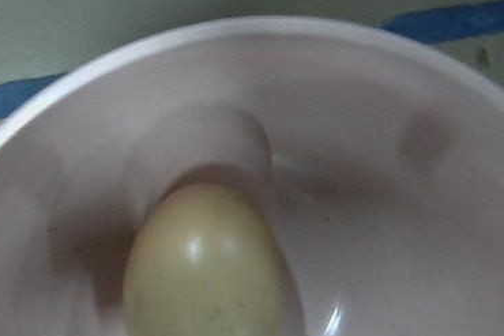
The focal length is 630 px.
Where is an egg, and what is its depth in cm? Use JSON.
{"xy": [203, 279], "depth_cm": 15.5}
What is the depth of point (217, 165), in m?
0.176
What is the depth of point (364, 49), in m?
0.117
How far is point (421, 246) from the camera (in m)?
0.166
